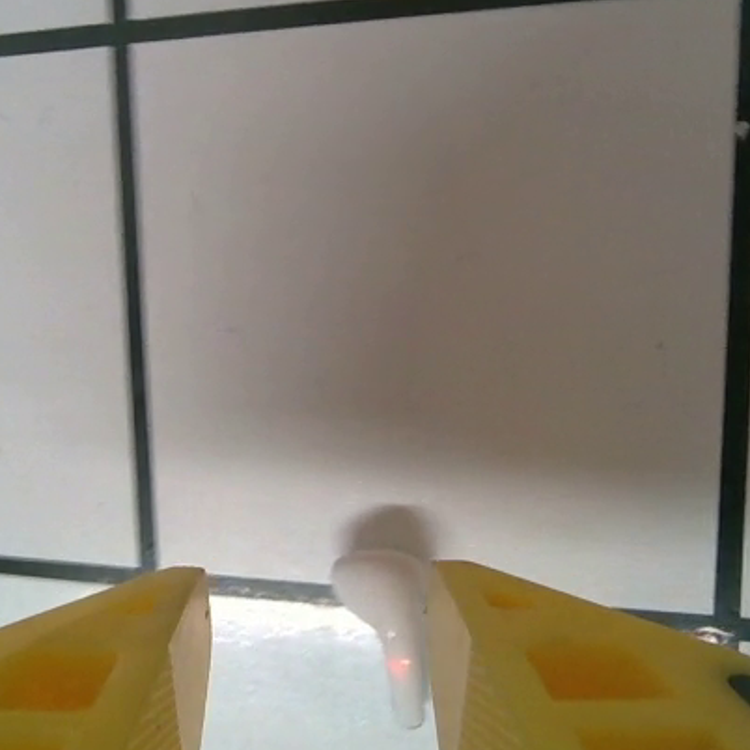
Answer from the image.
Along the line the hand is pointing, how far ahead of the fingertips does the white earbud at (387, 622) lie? 0.9 inches
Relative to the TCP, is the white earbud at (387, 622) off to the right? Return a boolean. True
